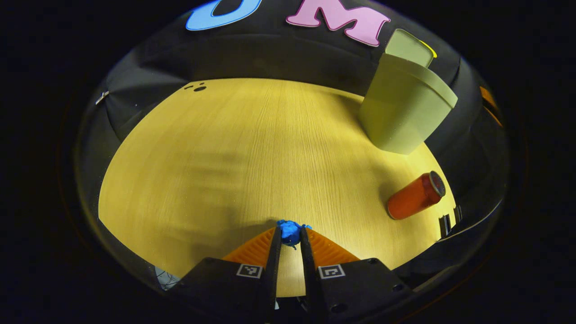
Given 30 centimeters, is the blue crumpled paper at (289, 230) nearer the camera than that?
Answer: yep
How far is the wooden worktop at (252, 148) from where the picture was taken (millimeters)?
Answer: ~263 millimeters
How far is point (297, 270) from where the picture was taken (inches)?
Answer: ~5.7 inches
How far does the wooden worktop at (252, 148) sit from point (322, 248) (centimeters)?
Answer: ~22.3 centimeters
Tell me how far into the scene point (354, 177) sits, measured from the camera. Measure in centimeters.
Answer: ~25.6 centimeters
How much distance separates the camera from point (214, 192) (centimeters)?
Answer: ~19.8 centimeters
